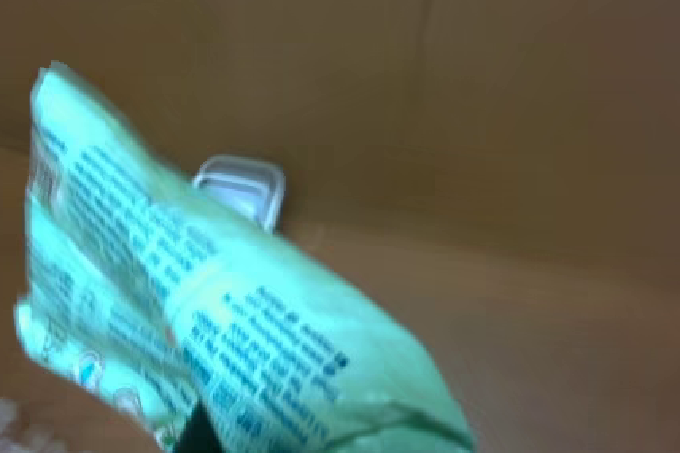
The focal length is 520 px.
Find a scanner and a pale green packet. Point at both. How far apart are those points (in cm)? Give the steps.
Scanner: at (239, 186), depth: about 48.3 cm
Pale green packet: at (253, 331), depth: about 7.5 cm
Offset in the image plane: about 6.1 cm
Depth offset = 48.3 - 7.5 = 40.8 cm
Straight-line distance = sqrt(offset in the image plane^2 + depth offset^2) = sqrt(6.1^2 + 40.8^2) = 41.3 cm
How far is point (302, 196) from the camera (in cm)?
57.3
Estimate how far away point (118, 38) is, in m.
0.47
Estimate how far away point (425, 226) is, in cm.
53.7
